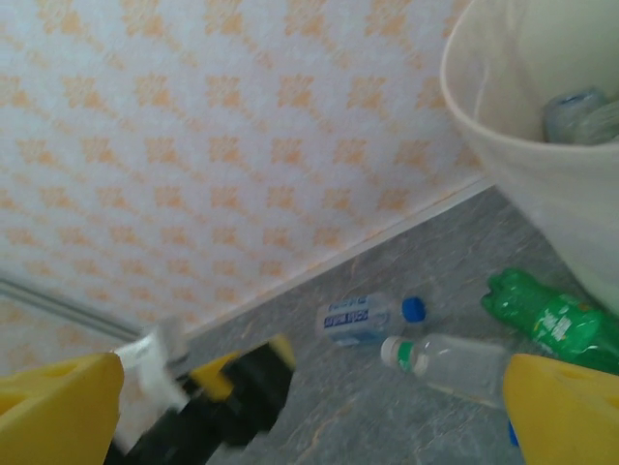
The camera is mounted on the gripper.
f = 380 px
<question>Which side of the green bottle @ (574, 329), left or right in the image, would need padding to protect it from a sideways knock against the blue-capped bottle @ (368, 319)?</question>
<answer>left</answer>
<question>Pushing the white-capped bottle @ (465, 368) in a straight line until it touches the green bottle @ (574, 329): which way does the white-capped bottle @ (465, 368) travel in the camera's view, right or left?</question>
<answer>right</answer>
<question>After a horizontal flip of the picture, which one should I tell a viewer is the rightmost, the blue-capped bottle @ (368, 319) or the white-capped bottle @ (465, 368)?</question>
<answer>the blue-capped bottle</answer>
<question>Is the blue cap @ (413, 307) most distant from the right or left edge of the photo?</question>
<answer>left</answer>
